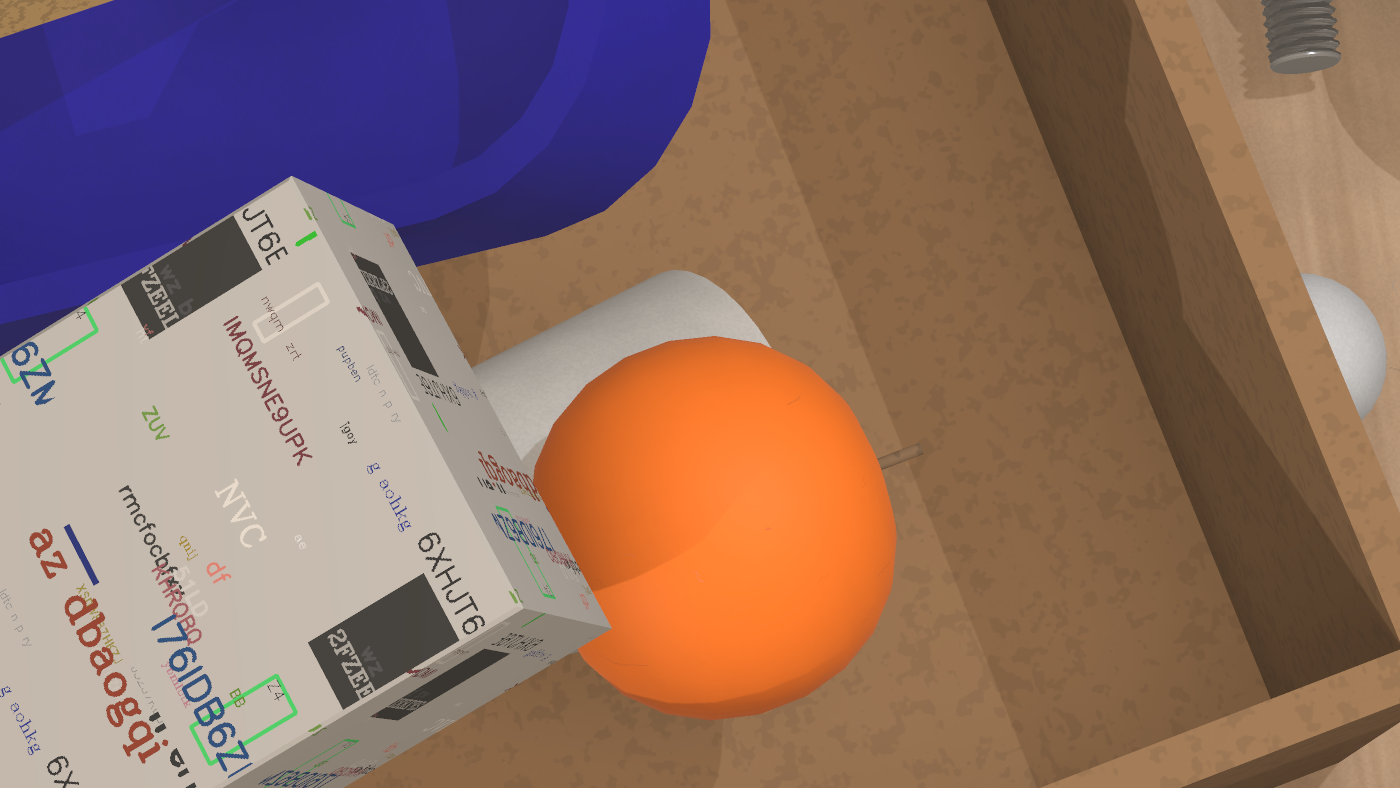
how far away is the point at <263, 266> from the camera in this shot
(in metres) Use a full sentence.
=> The distance from the camera to the point at <263, 266> is 0.791 meters.
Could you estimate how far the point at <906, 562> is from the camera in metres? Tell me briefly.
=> The depth at the point at <906, 562> is 0.996 meters.
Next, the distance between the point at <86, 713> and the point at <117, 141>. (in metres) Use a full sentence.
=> The distance of the point at <86, 713> from the point at <117, 141> is about 0.180 meters.
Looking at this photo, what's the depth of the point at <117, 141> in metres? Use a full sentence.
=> The distance between the camera and the point at <117, 141> comes out to 0.931 meters.
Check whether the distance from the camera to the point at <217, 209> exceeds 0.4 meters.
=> Yes
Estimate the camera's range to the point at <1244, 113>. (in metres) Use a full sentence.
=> From the lens, the point at <1244, 113> is about 1.018 meters away.
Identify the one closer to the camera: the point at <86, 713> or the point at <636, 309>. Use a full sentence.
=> Between the point at <636, 309> and the point at <86, 713>, the nearer to the camera turns out to be the point at <86, 713>.
